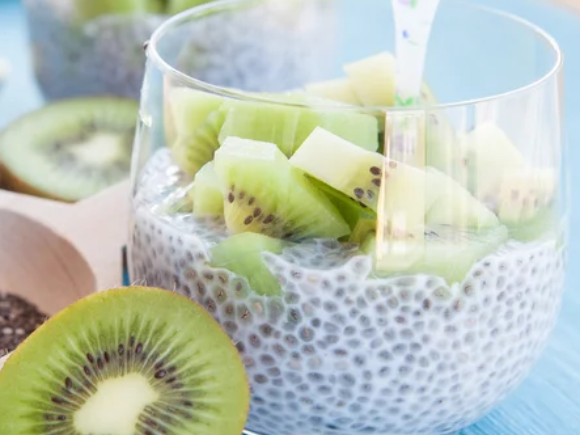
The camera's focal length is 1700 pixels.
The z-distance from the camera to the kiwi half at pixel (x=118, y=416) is 324 millimeters.
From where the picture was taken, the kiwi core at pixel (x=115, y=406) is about 325 millimeters away.
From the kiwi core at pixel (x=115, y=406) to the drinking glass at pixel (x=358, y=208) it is 60 millimeters.
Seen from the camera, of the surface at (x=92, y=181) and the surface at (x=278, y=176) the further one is the surface at (x=92, y=181).
